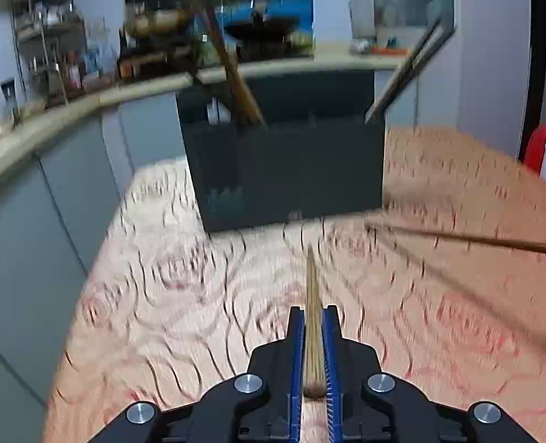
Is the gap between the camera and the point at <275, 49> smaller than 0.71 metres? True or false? False.
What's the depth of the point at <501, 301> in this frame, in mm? 243 millimetres.
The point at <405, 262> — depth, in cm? 30.7 centimetres.
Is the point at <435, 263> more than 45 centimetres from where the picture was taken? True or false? False.
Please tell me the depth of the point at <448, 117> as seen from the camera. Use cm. 99.7 centimetres.
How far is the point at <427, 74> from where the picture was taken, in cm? 106.6 centimetres.
